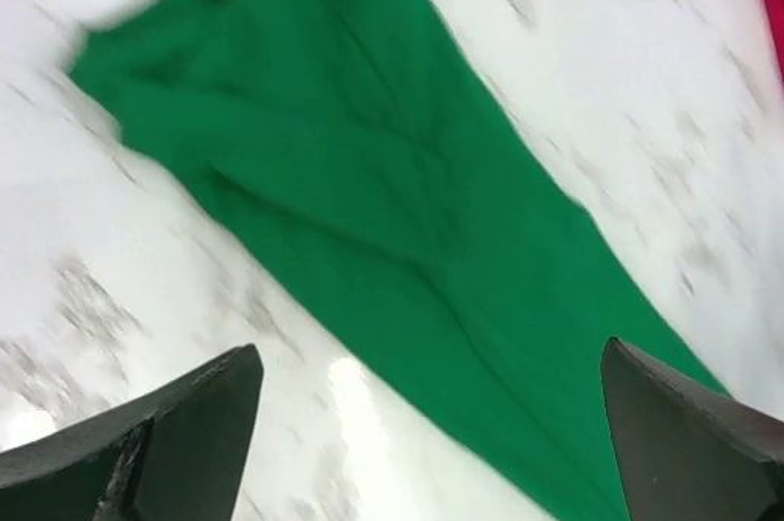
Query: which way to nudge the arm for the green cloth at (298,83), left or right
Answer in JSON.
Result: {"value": "left"}
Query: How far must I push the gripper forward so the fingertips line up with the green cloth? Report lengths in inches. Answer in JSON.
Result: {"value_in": 9}
